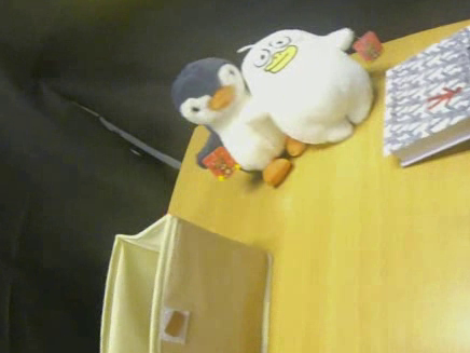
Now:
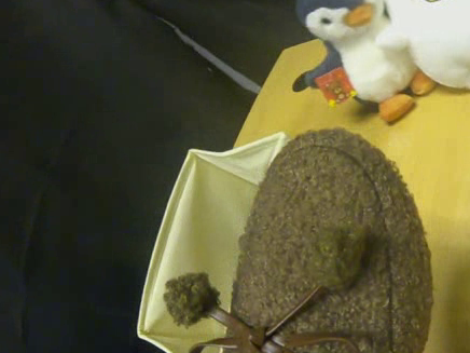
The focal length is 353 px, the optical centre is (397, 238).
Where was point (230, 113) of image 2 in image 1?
[158, 192]
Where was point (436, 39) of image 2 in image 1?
[286, 105]
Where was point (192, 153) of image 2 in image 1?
[118, 238]
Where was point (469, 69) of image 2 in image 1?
[324, 125]
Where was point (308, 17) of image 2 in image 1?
[182, 108]
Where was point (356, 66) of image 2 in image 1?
[232, 142]
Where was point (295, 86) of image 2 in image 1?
[199, 165]
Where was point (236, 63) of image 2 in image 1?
[157, 143]
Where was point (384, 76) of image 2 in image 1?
[257, 146]
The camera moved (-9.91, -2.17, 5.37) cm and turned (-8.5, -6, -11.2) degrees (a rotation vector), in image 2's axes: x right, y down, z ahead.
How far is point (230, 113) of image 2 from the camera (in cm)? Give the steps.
In image 1: (158, 192)
Lens distortion: too large to triangulate
Estimated depth ≈ 94.0 cm
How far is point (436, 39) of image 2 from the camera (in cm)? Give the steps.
In image 1: (286, 105)
Lens distortion: too large to triangulate
Estimated depth ≈ 33.1 cm
